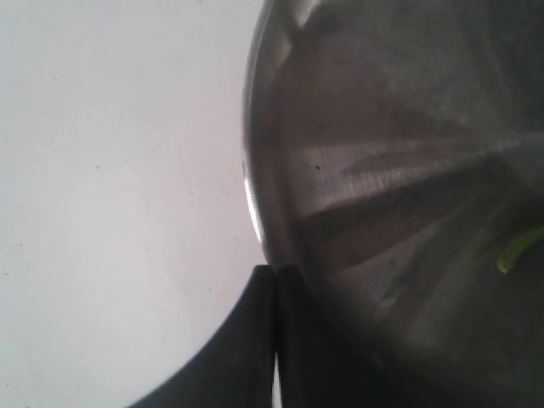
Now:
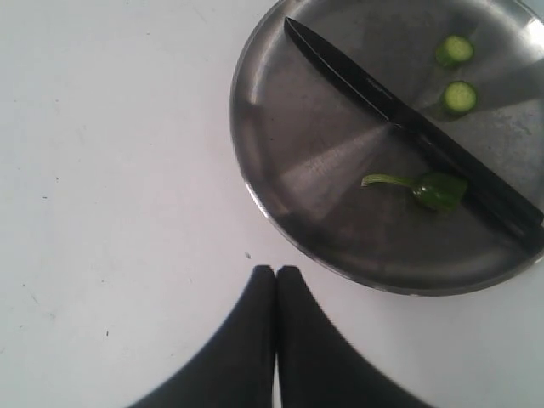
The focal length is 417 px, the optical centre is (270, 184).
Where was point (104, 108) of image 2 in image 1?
[26, 100]
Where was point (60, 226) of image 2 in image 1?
out of view
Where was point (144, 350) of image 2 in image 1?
out of view
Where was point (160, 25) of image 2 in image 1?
out of view
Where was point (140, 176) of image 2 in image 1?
[93, 227]
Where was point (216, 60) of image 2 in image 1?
[219, 15]
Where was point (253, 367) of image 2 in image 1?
on the gripper
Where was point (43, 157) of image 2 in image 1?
out of view
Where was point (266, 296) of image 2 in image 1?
on the gripper
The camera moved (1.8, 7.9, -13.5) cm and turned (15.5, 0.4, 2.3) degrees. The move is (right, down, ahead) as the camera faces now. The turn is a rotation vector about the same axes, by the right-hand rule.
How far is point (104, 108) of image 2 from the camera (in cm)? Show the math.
In image 1: (26, 100)
Lens distortion: small
Corrected for the turn = (26, 100) rotated by (-15.5, -0.4, -2.3) degrees = (25, 224)
Disparity in y = 224 − 108 = 116 px
Pixels from centre = 224 − 184 = 40 px
Depth = (focal length × move down − pixels from centre × move ahead) / disparity = (417 × 7.9 − 40 × (-13.5)) / 116 = (3294.3 − (-540)) / 116 = 3834.3 / 116 = 33.1 cm
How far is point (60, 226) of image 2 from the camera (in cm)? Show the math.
In image 1: out of view, so can't triangulate
Depth by eye ≈ 30.1 cm
